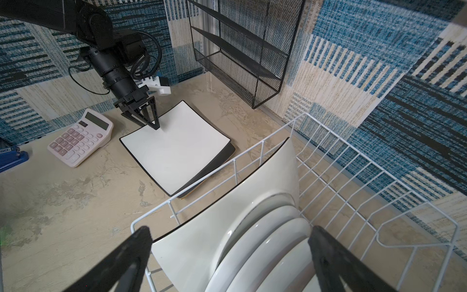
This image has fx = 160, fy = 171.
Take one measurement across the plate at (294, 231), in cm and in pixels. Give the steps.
Real size ~ 2.7 cm
Opposite edges: (257, 247), (275, 265)
Apparent size = sqrt((275 - 257)**2 + (265 - 247)**2) = 25 px
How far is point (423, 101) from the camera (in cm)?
32.0
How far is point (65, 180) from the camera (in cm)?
40.6
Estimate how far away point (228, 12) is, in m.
0.58
